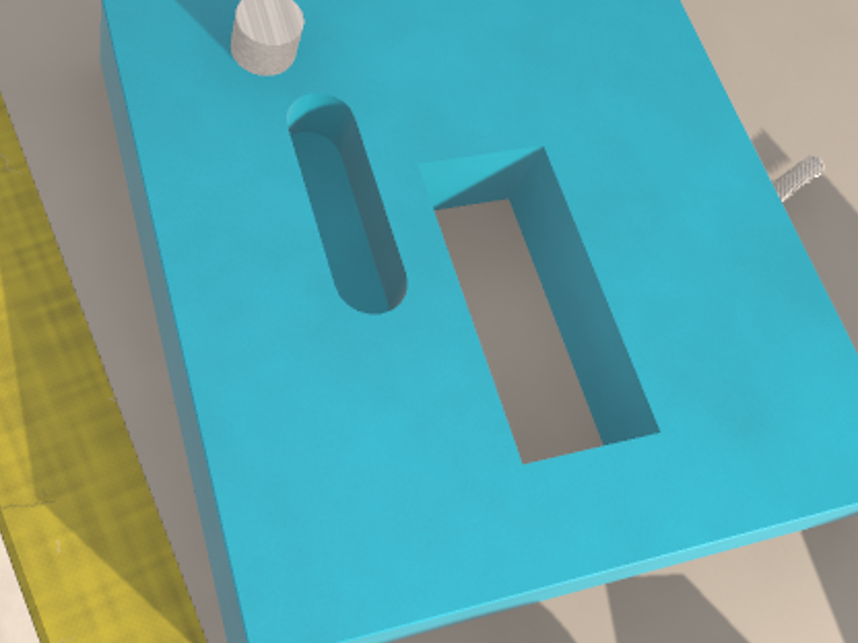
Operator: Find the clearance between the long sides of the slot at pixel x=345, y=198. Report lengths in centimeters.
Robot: Approximately 2.2cm
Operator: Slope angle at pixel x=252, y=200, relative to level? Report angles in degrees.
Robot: Approximately 0 degrees
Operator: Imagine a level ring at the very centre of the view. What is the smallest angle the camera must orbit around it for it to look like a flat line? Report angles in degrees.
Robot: Approximately 62 degrees
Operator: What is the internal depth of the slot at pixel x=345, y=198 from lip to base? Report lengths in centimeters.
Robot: Approximately 2.2cm
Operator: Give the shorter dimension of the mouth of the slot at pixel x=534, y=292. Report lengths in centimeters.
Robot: Approximately 4.3cm
